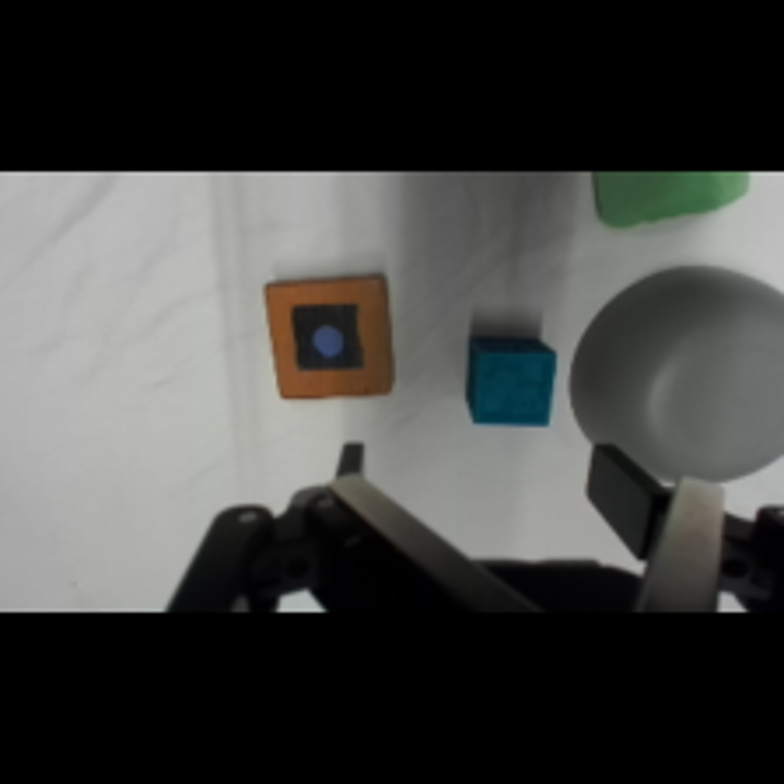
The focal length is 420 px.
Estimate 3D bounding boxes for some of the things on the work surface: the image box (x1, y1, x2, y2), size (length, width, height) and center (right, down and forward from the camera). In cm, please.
teal cube: [469, 336, 556, 427], [6.1, 5.9, 5.2], [8.7, -1.2, 32.6] cm

